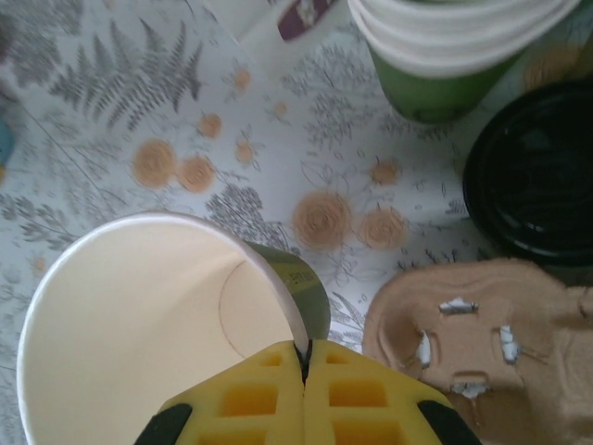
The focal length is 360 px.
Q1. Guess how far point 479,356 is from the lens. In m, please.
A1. 0.216m

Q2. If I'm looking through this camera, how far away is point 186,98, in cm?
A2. 29.0cm

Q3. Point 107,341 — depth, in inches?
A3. 5.0in

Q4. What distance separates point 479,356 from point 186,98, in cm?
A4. 27.9cm

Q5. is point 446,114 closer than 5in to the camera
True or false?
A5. false

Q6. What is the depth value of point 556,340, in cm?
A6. 19.0cm

